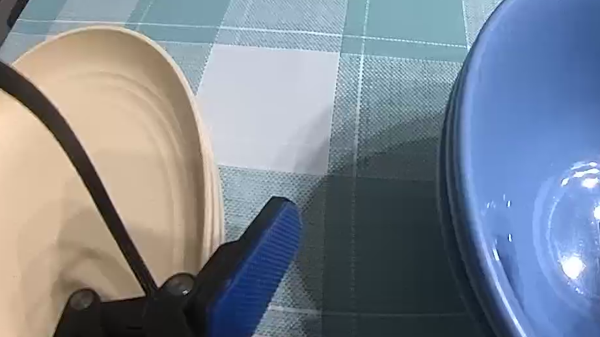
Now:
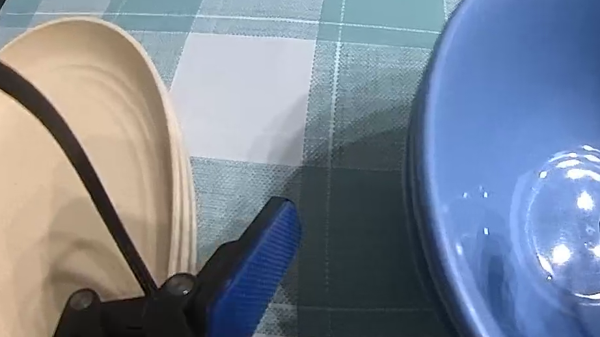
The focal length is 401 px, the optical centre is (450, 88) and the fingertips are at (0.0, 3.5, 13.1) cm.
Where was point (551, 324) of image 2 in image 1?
[579, 327]
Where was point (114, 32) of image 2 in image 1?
[140, 41]
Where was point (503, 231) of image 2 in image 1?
[527, 238]
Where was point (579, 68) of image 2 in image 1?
[599, 83]
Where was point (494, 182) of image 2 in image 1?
[518, 191]
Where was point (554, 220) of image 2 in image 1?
[574, 227]
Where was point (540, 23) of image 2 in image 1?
[563, 38]
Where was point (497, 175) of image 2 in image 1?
[521, 183]
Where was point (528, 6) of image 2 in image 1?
[552, 21]
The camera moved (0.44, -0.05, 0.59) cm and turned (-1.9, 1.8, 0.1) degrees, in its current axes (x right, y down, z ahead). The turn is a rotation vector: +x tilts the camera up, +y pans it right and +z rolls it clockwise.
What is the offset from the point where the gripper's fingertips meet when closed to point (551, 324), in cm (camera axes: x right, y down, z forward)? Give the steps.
Match in image 1: (579, 327)
Lens distortion: too large to triangulate
Depth by eye ≈ 12.4 cm
Right of the camera ≈ 3.7 cm
Down from the camera ≈ 8.6 cm
Offset = (right, down, depth) − fingertips = (3.7, 8.6, 12.4) − (0.0, 3.5, 13.1) = (3.7, 5.1, -0.7) cm
Between the fingers? no
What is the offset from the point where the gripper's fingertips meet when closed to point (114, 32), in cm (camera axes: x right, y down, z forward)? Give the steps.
Match in image 1: (140, 41)
Lens distortion: too large to triangulate
Depth by eye ≈ 12.7 cm
Right of the camera ≈ -14.6 cm
Down from the camera ≈ -2.4 cm
Offset = (right, down, depth) − fingertips = (-14.6, -2.4, 12.7) − (0.0, 3.5, 13.1) = (-14.6, -5.9, -0.4) cm
Between the fingers? no
